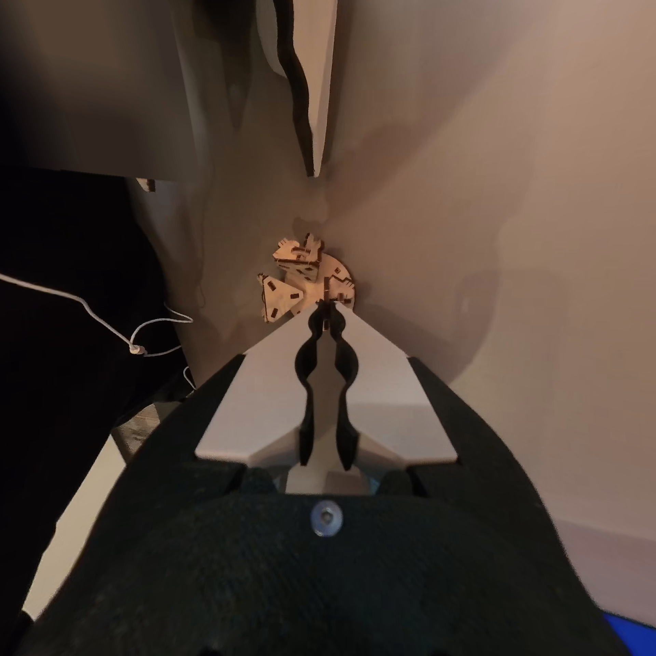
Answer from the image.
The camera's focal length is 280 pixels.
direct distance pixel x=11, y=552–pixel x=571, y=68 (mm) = 365
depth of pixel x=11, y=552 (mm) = 159
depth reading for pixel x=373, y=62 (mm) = 134
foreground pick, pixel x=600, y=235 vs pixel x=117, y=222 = pixel x=600, y=235
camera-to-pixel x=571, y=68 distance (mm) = 107
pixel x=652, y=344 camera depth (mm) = 123
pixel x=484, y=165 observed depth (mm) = 129
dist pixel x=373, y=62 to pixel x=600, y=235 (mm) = 132
